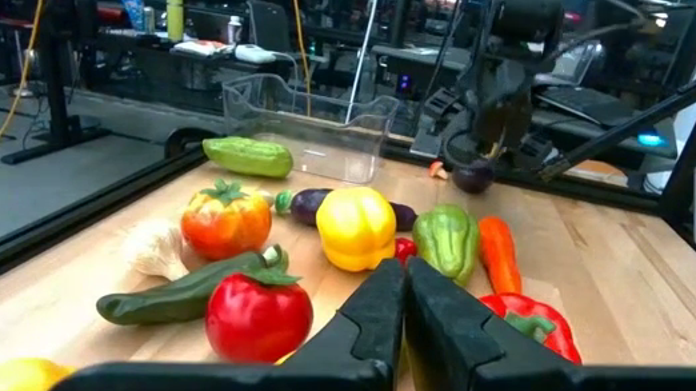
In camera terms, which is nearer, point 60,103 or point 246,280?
point 246,280

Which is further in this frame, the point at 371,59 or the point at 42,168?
the point at 42,168

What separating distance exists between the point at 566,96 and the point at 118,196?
1094 millimetres

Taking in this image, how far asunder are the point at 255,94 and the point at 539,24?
0.423m

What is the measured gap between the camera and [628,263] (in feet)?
1.728

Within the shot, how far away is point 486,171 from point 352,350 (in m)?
0.653

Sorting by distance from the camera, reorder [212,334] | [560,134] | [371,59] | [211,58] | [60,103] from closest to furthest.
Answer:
[212,334] < [560,134] < [371,59] < [211,58] < [60,103]

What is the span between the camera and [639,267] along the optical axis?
51.9 centimetres

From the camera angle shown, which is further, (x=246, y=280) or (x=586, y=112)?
(x=586, y=112)

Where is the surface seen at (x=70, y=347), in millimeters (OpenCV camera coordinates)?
(-191, 105, 300)

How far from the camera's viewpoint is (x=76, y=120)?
10.167 ft

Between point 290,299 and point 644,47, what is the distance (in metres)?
4.281

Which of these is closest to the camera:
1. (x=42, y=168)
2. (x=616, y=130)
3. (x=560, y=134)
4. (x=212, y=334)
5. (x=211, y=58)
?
(x=212, y=334)

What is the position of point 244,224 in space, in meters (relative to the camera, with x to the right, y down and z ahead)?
(-0.094, 0.027, 0.397)

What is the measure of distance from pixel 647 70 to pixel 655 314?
399.7cm

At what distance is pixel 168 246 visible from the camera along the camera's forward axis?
37.6 centimetres

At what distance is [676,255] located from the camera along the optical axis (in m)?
0.566

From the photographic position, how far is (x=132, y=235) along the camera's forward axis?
375 mm

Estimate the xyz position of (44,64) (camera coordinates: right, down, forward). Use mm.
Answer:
(-1809, -780, 2627)

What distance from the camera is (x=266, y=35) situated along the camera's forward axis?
2555 mm

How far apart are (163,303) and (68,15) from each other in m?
2.209

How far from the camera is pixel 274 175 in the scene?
60.9 centimetres

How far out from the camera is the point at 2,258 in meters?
0.363
